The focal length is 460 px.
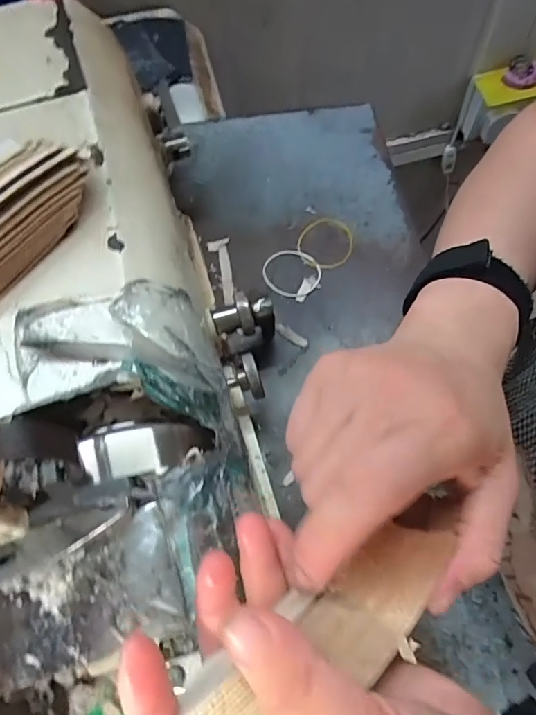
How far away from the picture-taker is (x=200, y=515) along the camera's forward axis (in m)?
0.227

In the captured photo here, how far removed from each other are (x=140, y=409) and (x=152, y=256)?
0.098m

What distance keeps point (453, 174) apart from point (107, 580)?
929 mm

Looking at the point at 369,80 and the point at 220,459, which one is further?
the point at 369,80

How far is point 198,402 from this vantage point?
0.878 ft

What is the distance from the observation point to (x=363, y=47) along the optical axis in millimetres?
720

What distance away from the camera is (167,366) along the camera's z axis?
0.259m

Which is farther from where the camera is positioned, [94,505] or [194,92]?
[194,92]

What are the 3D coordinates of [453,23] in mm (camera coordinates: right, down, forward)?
(260, -457, 688)

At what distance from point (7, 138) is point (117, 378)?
191mm

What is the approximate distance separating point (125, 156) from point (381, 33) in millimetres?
528

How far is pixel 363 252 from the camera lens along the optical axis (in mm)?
445

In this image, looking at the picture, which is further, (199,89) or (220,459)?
(199,89)

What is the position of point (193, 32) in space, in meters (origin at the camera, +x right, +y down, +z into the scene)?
(-0.081, -0.361, 0.578)

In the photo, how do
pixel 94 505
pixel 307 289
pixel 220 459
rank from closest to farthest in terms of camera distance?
pixel 94 505 < pixel 220 459 < pixel 307 289

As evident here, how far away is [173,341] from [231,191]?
256 mm

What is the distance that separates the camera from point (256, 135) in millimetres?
502

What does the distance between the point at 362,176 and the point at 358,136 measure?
4.9 centimetres

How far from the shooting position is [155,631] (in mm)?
195

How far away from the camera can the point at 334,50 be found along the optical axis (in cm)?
72.8

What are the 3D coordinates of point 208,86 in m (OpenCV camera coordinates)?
(-0.064, -0.295, 0.558)

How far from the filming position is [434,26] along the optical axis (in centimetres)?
68.2

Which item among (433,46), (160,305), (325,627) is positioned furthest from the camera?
(433,46)
